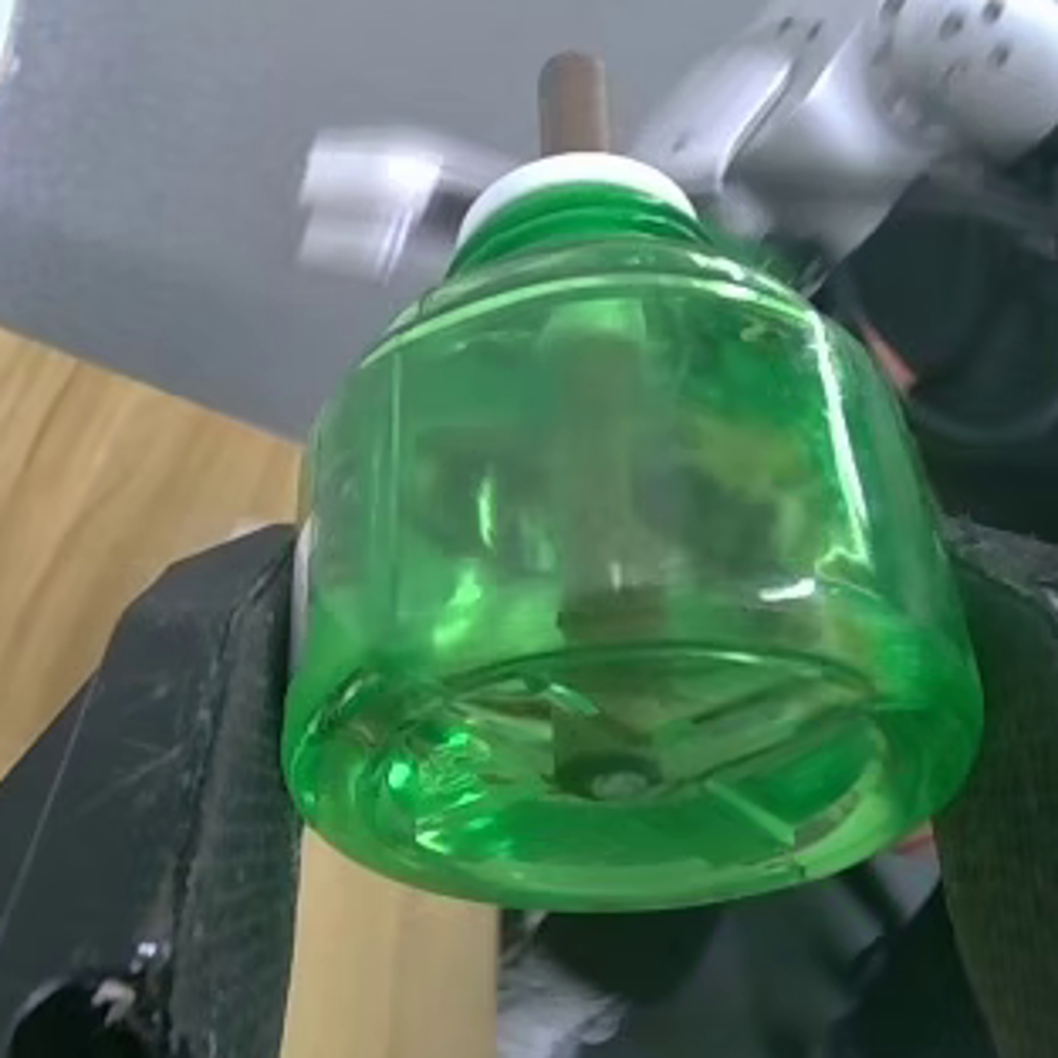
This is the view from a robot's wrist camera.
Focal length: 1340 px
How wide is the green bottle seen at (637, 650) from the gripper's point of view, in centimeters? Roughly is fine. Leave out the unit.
4
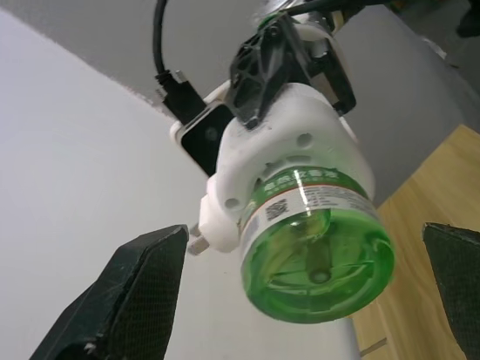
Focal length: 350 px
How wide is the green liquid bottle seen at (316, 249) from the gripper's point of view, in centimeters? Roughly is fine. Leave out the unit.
4
